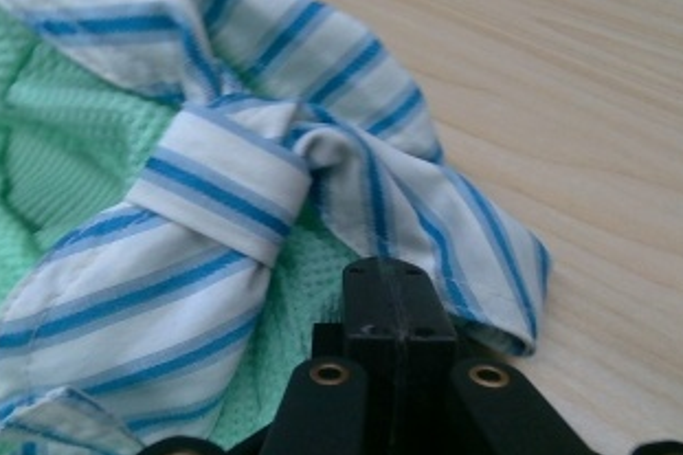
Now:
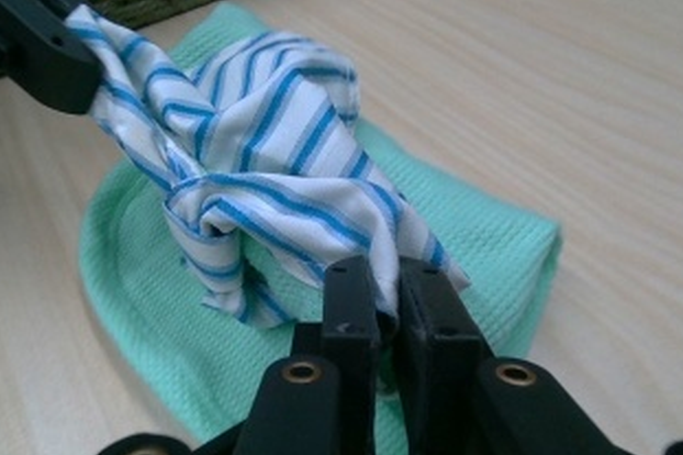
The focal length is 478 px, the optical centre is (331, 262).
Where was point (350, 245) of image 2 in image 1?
moved
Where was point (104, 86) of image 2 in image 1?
moved
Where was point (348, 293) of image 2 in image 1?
on the gripper
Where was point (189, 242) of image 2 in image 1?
moved
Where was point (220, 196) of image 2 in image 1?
moved
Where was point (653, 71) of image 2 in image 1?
[496, 44]
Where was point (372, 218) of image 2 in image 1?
moved
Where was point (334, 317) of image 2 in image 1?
on the gripper
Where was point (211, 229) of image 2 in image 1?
moved
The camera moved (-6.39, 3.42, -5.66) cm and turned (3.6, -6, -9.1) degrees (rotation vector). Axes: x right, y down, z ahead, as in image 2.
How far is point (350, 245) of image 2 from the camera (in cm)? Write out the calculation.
In image 1: it moved, so can't triangulate
Depth by eye ≈ 10.0 cm
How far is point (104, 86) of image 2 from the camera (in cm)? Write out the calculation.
In image 1: it moved, so can't triangulate
Depth by eye ≈ 11.6 cm
